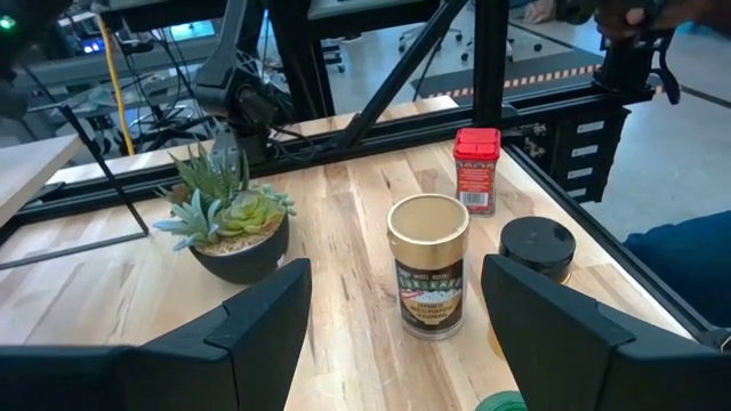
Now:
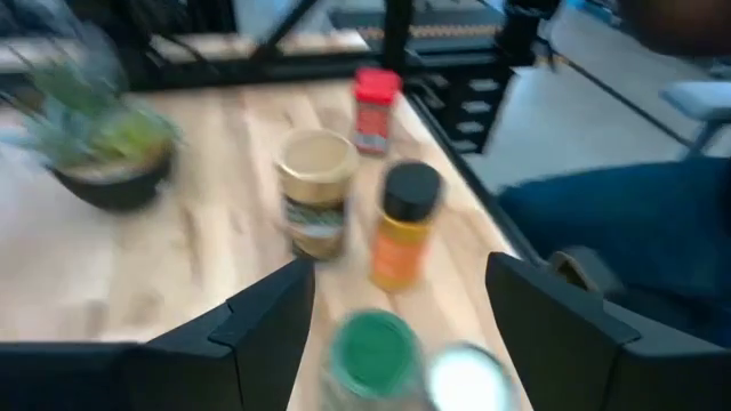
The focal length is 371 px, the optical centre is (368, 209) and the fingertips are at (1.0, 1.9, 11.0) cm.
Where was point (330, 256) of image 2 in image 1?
[447, 324]
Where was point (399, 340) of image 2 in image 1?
out of view
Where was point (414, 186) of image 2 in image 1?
[534, 243]
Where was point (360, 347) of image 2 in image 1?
out of view
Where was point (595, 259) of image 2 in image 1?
out of view
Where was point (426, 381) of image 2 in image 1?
out of view
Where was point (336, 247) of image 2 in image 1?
[453, 314]
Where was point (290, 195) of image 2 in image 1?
[401, 261]
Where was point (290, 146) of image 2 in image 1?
[399, 211]
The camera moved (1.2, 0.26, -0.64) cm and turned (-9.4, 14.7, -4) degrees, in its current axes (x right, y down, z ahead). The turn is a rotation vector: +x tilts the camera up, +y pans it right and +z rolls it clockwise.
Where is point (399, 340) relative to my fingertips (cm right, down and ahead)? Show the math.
In image 1: out of view, so can't triangulate
Depth ≈ 18.0 cm
Right of the camera = (x − centre x) × depth / focal length = (399 − 368) × 18.0 / 371 = 1.5 cm
Down from the camera = (y − centre y) × depth / focal length = (340 − 209) × 18.0 / 371 = 6.4 cm
Offset = (right, down, depth) − fingertips = (1.5, 6.4, 18.0) − (1.0, 1.9, 11.0) = (0.5, 4.5, 7.0) cm
Between the fingers? no
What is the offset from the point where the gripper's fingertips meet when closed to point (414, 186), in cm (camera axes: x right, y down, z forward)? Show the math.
In image 1: (534, 243)
Lens distortion: small, but there's too little parallax to triangulate reliably
Depth ≈ 25.6 cm
Right of the camera = (x − centre x) × depth / focal length = (414 − 368) × 25.6 / 371 = 3.2 cm
Down from the camera = (y − centre y) × depth / focal length = (186 − 209) × 25.6 / 371 = -1.6 cm
Offset = (right, down, depth) − fingertips = (3.2, -1.6, 25.6) − (1.0, 1.9, 11.0) = (2.2, -3.5, 14.6) cm
Between the fingers? no
